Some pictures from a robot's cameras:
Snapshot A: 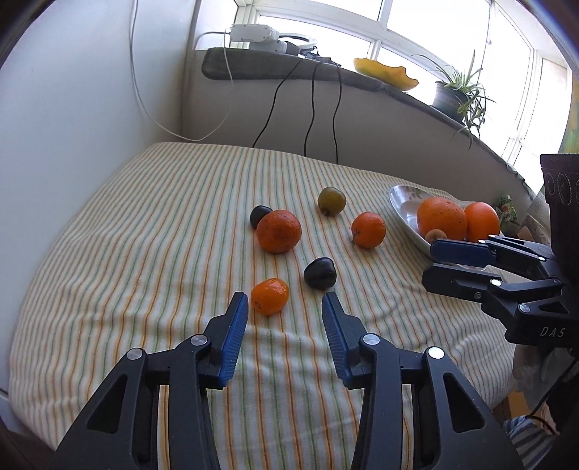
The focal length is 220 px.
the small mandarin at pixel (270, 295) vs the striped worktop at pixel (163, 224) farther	the striped worktop
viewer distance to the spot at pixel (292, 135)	48 cm
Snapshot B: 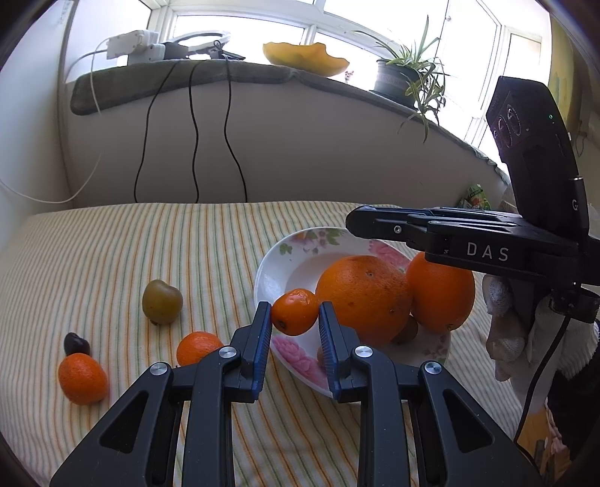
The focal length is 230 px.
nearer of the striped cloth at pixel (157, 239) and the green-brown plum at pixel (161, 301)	the green-brown plum
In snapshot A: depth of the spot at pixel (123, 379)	5 cm
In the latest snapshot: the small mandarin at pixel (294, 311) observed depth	11 cm
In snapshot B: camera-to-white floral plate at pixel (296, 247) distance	21 cm
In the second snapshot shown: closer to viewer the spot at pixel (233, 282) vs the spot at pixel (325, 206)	the spot at pixel (233, 282)
